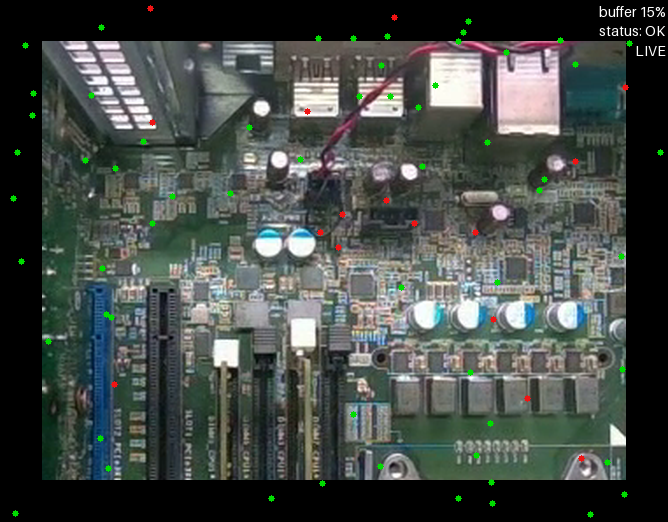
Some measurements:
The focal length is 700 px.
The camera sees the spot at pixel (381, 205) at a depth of 21 cm.
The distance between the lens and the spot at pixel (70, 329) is 16 cm.
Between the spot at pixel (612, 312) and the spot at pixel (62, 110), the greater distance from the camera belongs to the spot at pixel (612, 312).
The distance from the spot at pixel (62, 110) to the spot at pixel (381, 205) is 9 cm.
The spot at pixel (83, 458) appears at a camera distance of 17 cm.
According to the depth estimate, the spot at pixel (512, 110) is 19 cm from the camera.
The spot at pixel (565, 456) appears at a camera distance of 21 cm.
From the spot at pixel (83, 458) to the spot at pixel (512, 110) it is 14 cm.
